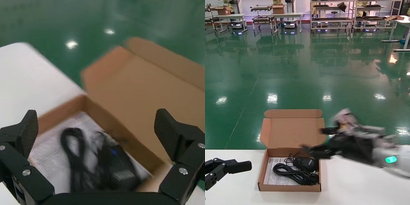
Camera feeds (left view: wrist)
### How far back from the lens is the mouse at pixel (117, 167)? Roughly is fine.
In camera coordinates, the mouse at pixel (117, 167) has a depth of 33 centimetres.

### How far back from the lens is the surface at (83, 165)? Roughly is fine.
In camera coordinates, the surface at (83, 165) has a depth of 35 centimetres.

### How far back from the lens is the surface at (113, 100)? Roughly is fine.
In camera coordinates, the surface at (113, 100) has a depth of 41 centimetres.

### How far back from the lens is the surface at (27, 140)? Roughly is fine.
In camera coordinates, the surface at (27, 140) has a depth of 12 centimetres.

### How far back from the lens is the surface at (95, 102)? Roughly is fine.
In camera coordinates, the surface at (95, 102) has a depth of 41 centimetres.

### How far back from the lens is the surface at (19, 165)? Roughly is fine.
In camera coordinates, the surface at (19, 165) has a depth of 8 centimetres.

